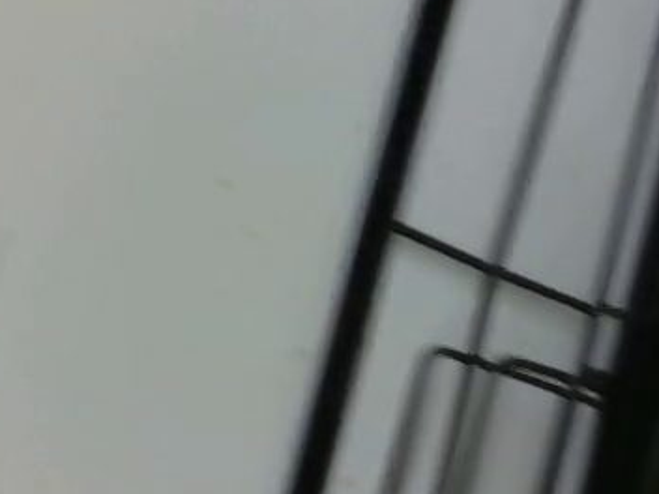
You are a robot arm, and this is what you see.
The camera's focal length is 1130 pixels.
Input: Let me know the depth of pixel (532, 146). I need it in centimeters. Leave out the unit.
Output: 44.4
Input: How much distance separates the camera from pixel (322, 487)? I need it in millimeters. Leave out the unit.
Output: 394
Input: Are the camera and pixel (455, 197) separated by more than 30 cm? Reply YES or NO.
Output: YES
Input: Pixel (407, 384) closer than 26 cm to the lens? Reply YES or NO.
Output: NO
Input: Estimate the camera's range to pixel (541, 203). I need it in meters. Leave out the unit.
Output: 0.447
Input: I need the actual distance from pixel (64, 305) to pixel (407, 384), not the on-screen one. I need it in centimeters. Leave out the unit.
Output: 13.7
